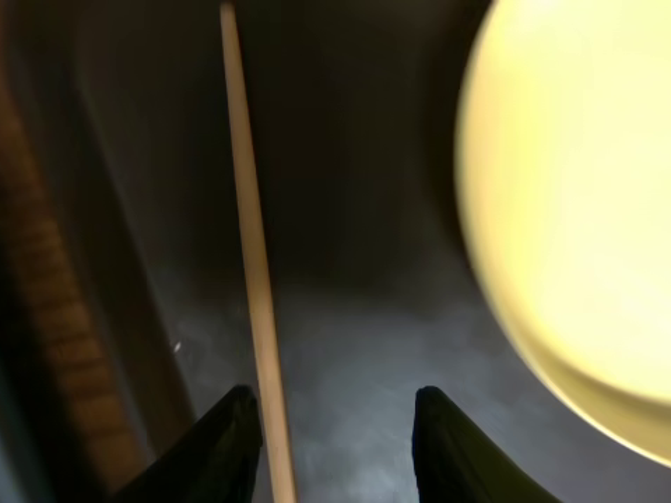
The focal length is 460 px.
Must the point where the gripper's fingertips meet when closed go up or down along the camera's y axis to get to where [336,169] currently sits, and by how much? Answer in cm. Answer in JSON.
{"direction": "up", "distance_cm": 5.9}

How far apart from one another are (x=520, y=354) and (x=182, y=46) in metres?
0.140

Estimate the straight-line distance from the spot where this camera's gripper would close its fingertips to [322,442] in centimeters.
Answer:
5.5

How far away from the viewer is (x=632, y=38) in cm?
13.3

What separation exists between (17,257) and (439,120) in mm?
136

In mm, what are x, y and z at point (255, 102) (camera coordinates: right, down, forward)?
(-24, -45, 137)

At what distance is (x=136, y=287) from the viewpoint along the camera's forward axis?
0.460ft

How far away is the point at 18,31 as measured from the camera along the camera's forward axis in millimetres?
135

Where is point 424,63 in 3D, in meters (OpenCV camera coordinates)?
(0.027, -0.056, 0.136)

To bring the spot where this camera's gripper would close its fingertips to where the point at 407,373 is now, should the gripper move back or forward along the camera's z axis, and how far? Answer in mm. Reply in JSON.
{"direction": "forward", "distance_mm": 47}

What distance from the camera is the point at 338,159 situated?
0.138 m

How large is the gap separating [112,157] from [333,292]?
80 millimetres

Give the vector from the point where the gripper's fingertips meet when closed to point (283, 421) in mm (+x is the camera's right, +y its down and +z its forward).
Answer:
(-14, 19, 47)

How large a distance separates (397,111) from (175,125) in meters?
0.068

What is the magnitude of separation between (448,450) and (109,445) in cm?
11.9

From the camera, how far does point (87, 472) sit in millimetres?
142

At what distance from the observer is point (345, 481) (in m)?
0.144

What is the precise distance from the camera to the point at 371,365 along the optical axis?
0.142 m

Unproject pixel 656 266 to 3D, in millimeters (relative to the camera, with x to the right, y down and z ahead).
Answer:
(97, 4, 138)

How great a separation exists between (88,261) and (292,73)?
0.086 m

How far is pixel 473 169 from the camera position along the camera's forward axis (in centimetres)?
12.4

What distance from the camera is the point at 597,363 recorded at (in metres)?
0.136
